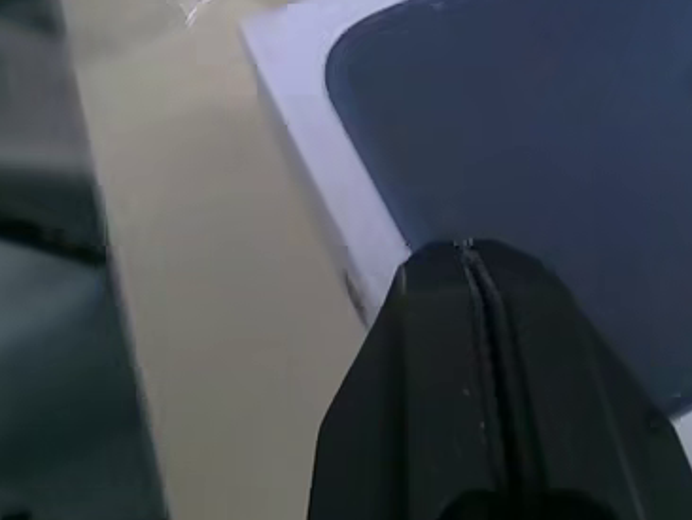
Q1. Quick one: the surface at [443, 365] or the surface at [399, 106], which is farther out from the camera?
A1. surface at [399, 106]

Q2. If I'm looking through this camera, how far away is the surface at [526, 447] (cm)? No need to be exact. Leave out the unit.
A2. 6

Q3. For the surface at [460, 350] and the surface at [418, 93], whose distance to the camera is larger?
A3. surface at [418, 93]

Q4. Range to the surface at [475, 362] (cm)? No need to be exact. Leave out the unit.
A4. 7

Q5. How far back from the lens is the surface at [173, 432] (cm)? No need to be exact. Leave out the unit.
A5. 14

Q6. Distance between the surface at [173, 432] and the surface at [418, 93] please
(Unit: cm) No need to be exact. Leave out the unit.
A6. 8

